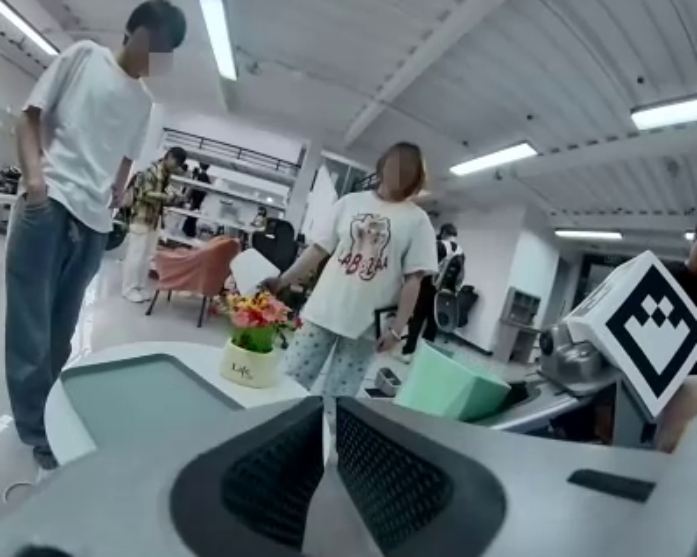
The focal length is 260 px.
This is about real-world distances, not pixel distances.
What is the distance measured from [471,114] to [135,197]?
3484 millimetres

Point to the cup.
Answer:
(454, 389)

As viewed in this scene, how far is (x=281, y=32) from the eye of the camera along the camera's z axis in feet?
6.049

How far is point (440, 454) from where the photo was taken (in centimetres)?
6.0

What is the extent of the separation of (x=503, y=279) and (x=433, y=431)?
16.032ft

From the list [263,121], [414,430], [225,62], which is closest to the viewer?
[414,430]

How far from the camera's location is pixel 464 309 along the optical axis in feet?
15.027

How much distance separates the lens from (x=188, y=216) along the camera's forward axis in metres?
3.447

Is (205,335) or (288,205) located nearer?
(205,335)

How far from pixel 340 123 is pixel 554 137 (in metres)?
2.714

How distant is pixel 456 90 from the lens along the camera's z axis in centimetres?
214.7

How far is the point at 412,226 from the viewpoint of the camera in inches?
41.58

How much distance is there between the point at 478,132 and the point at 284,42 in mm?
2331

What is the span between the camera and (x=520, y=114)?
7.041 ft

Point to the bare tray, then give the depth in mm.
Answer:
(147, 400), 349 mm

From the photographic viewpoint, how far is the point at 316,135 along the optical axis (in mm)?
3742

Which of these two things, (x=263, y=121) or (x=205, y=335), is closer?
(x=205, y=335)

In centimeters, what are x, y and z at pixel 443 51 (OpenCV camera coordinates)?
(77.7, -177.0, 163.4)

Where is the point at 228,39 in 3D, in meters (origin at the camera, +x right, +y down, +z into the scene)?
(-0.972, -1.996, 1.602)
